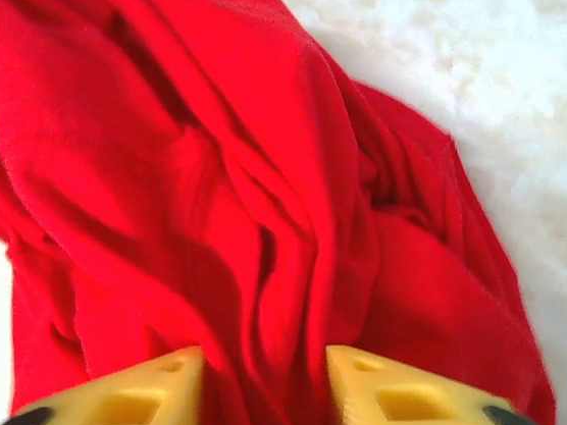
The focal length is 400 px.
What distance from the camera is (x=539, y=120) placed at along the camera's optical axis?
24.5cm

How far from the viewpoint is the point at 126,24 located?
11.9 cm

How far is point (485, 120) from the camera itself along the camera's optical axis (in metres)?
0.25

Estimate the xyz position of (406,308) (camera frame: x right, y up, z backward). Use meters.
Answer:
(0.036, -0.028, -0.120)

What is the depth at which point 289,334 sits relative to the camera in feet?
0.29

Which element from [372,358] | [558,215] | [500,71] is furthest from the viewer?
[500,71]

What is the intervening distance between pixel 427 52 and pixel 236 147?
0.24 meters

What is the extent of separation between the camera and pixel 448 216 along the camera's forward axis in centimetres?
16.5

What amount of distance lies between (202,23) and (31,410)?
0.10 metres

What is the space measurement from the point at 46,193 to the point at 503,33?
12.10 inches

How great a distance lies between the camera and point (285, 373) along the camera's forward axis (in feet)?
0.28

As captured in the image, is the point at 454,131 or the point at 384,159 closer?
the point at 384,159

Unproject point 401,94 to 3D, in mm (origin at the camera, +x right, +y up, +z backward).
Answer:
(80, 81, -278)

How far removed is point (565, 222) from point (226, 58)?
7.73 inches

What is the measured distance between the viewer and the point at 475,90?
0.872ft

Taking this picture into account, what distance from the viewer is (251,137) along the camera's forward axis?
0.11 metres

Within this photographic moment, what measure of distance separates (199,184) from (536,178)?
0.20 meters

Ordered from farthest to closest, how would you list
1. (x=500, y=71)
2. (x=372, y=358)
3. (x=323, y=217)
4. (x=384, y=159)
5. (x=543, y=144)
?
1. (x=500, y=71)
2. (x=543, y=144)
3. (x=384, y=159)
4. (x=323, y=217)
5. (x=372, y=358)

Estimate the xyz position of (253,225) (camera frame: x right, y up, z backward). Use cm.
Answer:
(-0.8, -0.3, -10.3)

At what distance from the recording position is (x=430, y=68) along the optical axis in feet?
0.93

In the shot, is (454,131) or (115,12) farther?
(454,131)

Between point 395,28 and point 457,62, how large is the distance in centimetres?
6.0

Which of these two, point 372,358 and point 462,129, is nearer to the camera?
point 372,358
